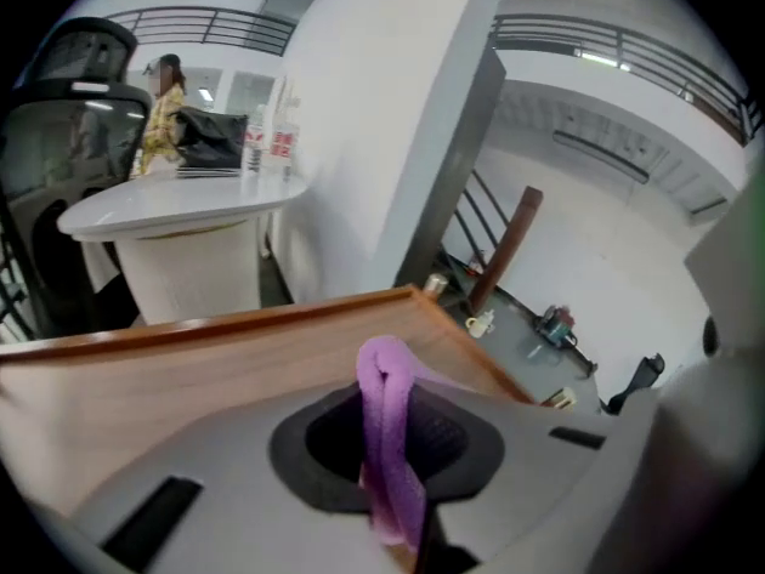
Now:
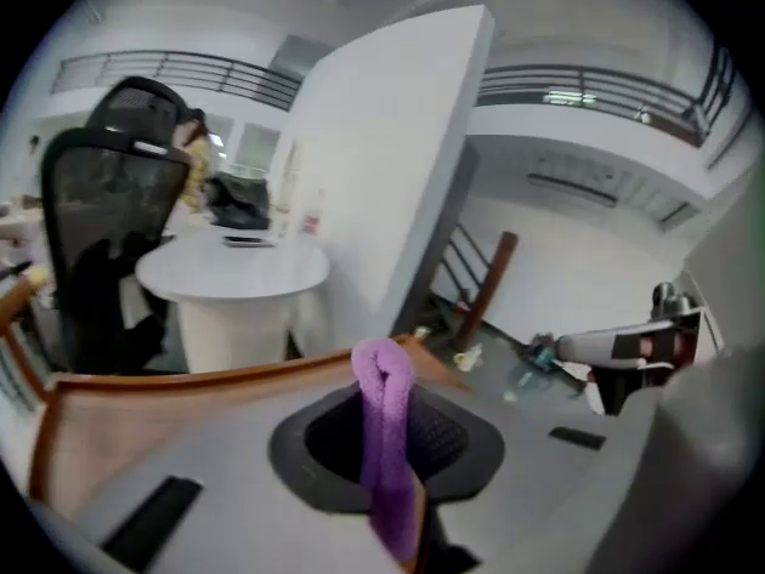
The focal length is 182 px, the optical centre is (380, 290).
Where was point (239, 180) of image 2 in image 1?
[209, 114]
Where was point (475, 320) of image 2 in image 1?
[488, 285]
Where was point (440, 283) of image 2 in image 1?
[452, 239]
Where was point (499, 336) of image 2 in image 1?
[513, 304]
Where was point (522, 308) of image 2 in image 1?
[538, 276]
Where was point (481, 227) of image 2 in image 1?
[500, 181]
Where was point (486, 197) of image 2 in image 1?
[508, 150]
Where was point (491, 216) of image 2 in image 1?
[511, 171]
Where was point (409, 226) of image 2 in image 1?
[417, 128]
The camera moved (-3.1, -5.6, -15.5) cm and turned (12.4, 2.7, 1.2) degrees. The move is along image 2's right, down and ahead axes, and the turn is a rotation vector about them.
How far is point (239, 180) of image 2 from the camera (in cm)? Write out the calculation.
Match in image 1: (209, 114)
Lens distortion: too large to triangulate
Estimated depth ≈ 59.8 cm
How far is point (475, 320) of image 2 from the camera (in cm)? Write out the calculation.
Match in image 1: (488, 285)
Lens distortion: too large to triangulate
Estimated depth ≈ 159.0 cm
